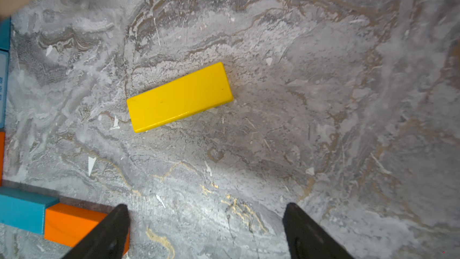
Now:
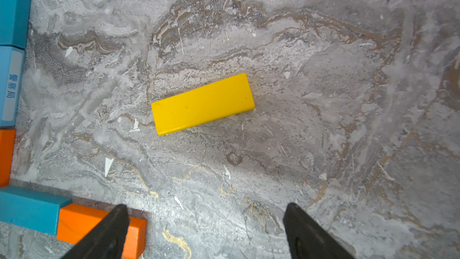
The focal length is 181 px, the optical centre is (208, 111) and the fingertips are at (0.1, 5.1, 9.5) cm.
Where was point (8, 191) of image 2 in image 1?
out of view
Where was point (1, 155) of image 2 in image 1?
out of view
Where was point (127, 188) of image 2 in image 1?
[110, 187]
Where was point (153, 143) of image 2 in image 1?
[133, 140]
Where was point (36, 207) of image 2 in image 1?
[24, 207]
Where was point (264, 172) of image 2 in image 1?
[246, 167]
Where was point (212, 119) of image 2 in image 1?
[190, 113]
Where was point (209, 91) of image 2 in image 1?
[184, 84]
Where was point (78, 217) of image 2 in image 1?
[64, 217]
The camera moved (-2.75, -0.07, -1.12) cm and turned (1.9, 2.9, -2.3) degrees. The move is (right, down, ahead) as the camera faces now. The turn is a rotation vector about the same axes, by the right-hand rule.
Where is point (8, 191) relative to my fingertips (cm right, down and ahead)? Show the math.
In image 1: out of view, so can't triangulate
Estimated depth: about 20.0 cm
Right of the camera: about -22.1 cm
Down from the camera: about 8.2 cm
From the fingertips = (right, down, depth) - fingertips = (-22.1, 8.2, 20.0) - (0.1, 5.1, 9.5) = (-22.2, 3.1, 10.5) cm
Is that point where the fingertips would close? no
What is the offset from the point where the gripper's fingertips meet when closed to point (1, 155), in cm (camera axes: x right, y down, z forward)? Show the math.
In image 1: out of view, so can't triangulate
Estimated depth: about 20.6 cm
Right of the camera: about -23.6 cm
Down from the camera: about 4.7 cm
From the fingertips = (right, down, depth) - fingertips = (-23.6, 4.7, 20.6) - (0.1, 5.1, 9.5) = (-23.7, -0.4, 11.1) cm
Is that point where the fingertips would close? no
